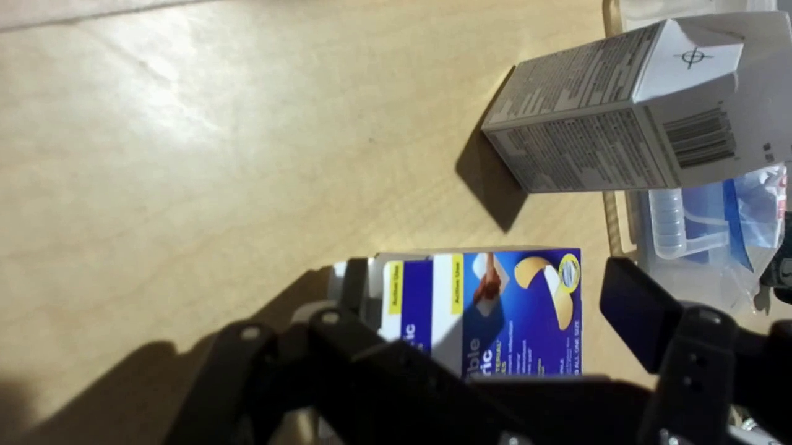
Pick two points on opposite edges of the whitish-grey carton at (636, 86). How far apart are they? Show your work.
Physical size ≈ 6.7 cm
Opposite edges: (632, 30), (646, 188)
Size in the image = √((646 - 632)² + (188 - 30)²) = 159 px
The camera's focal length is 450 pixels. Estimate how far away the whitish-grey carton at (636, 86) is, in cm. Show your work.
Distance = focal length × physical size / size in the image = 450 × 6.7 / 159 = 19.0 cm
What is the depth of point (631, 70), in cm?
17.7
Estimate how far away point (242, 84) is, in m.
0.150
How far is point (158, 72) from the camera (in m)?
0.134
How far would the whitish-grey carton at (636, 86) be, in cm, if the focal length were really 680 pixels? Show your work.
Distance = focal length × physical size / size in the image = 680 × 6.7 / 159 = 28.7 cm
